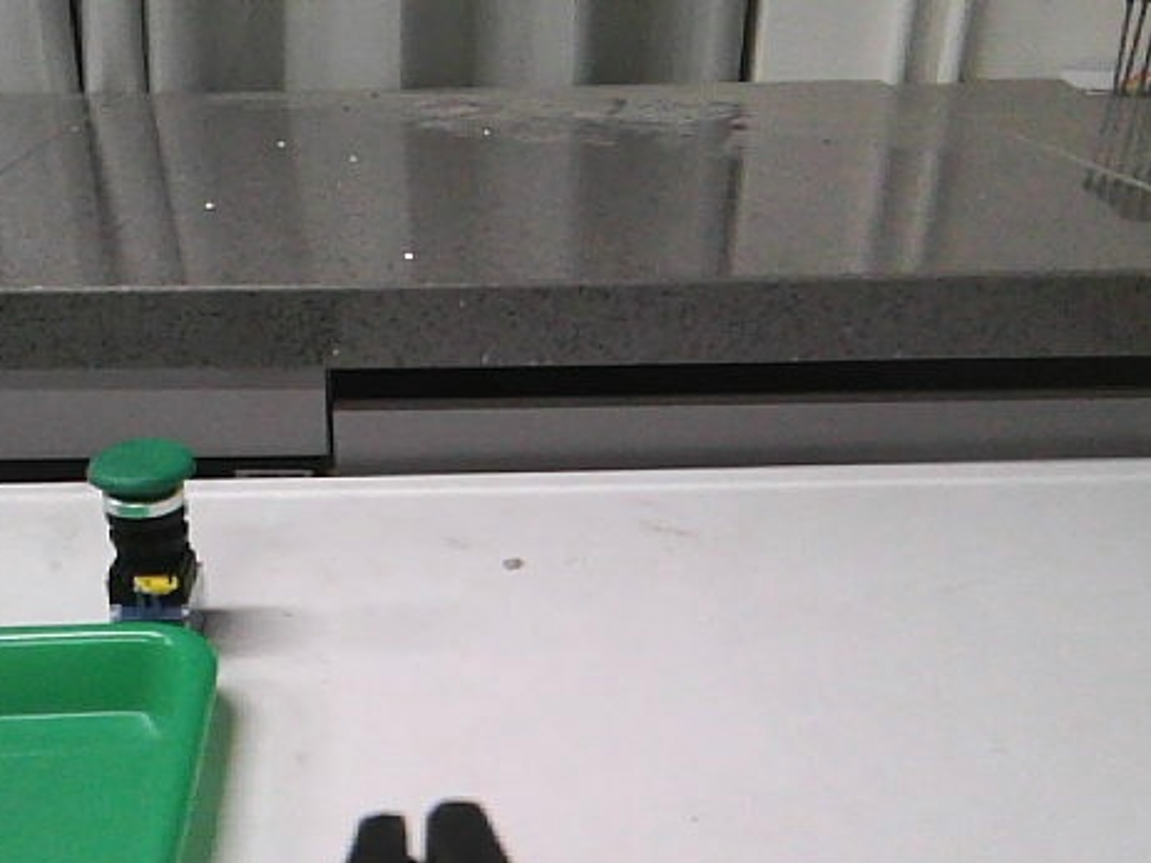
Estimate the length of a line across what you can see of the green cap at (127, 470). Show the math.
True size ≈ 3.6 cm
Endpoints: (90, 470), (195, 470)
Size in pixels = 195 - 90 = 105 px
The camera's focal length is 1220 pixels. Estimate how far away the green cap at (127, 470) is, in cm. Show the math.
Distance = focal length × true size / size in pixels = 1220 × 3.6 / 105 = 41.8 cm
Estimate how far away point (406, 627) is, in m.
0.48
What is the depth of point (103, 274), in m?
0.57
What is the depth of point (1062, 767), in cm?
40.0
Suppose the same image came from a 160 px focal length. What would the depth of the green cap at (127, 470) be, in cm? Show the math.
Distance = focal length × true size / size in pixels = 160 × 3.6 / 105 = 5.5 cm
